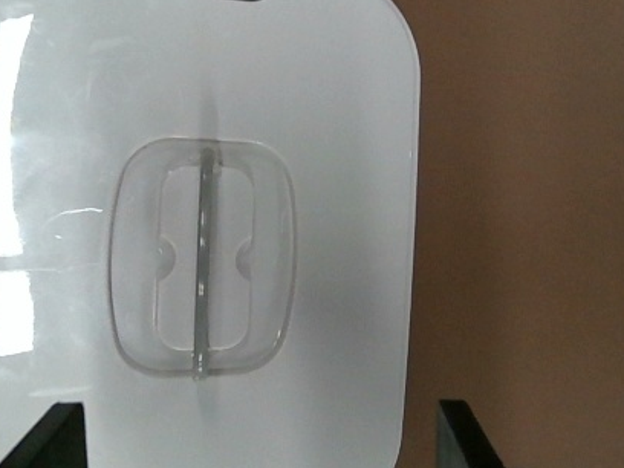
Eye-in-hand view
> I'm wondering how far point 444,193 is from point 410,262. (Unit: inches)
1.8in
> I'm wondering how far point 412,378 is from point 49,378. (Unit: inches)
7.8in
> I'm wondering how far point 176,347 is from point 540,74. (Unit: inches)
10.5in
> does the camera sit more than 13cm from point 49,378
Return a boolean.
true
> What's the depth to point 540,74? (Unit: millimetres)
360mm
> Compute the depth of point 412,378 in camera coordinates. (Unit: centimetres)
35.6cm
